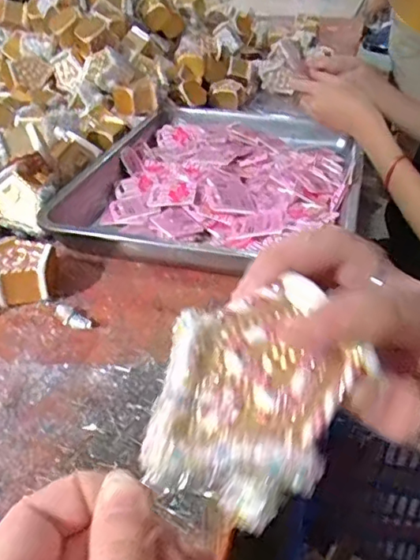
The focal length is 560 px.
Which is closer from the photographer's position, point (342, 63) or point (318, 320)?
point (318, 320)

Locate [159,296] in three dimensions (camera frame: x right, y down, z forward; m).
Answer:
(-0.051, 0.017, 0.570)

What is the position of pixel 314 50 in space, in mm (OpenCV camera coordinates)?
(250, -546, 1306)

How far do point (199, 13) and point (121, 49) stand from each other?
315 mm

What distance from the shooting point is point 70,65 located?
0.94 meters

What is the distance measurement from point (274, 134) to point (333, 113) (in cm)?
15.7

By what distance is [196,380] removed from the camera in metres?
0.19

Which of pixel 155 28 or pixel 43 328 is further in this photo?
pixel 155 28

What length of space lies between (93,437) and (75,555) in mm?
233

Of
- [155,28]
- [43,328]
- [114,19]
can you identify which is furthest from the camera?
[155,28]

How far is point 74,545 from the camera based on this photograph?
0.19 metres

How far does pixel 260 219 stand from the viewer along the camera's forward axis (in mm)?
650

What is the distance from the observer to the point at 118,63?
892mm

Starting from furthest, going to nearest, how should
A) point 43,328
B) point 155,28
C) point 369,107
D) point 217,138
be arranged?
1. point 155,28
2. point 217,138
3. point 369,107
4. point 43,328

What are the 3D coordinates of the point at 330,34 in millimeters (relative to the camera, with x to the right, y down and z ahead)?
(342, -696, 1551)

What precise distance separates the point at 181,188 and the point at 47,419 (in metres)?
0.36

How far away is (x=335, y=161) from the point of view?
2.686ft

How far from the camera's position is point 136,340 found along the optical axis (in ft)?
1.67

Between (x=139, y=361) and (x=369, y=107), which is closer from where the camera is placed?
(x=139, y=361)

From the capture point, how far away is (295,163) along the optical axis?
776 mm

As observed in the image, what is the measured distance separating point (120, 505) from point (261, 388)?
60mm

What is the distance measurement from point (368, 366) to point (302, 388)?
0.081 ft

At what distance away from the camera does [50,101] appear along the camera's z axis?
933 millimetres
